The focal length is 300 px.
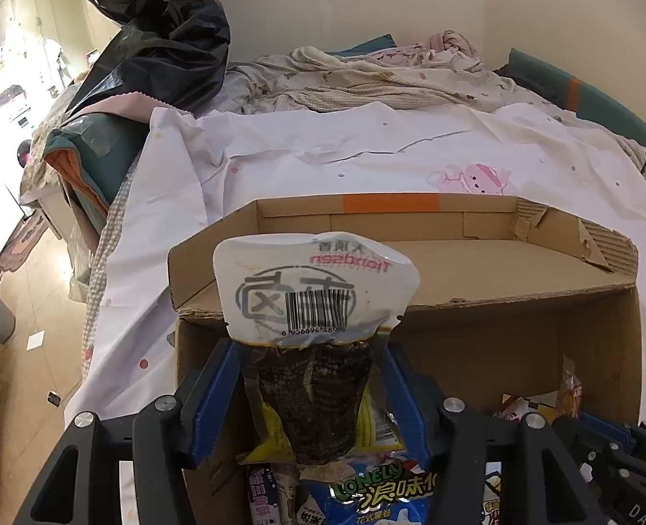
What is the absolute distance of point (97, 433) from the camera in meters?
0.05

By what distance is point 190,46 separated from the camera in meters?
0.49

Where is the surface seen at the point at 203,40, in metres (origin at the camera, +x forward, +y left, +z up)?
(0.556, 0.299, 0.580)

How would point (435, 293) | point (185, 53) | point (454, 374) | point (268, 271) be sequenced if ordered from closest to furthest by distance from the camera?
point (268, 271), point (435, 293), point (454, 374), point (185, 53)

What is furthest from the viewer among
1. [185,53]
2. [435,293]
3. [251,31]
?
[251,31]

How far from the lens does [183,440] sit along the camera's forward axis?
0.06m

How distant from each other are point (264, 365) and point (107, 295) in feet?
0.98

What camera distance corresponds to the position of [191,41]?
538mm

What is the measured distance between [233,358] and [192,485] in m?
0.07

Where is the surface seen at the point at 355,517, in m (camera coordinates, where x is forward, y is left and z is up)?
(0.120, -0.021, -0.144)

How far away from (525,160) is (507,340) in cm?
43.4

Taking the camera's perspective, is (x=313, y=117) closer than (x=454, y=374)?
No

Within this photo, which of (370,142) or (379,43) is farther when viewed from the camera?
(379,43)

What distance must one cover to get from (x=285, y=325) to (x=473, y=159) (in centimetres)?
50.7

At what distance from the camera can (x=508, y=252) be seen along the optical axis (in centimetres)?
20.7

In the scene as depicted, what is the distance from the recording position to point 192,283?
0.14m

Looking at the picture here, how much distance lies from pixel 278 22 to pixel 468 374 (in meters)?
1.54

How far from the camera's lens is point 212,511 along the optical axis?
0.347ft

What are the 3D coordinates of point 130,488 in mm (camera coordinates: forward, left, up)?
(165, 175, -207)

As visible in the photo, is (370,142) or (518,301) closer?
(518,301)

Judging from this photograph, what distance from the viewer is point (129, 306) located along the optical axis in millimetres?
280

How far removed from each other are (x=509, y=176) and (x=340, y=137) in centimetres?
33.1

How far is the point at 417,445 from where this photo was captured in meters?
0.07
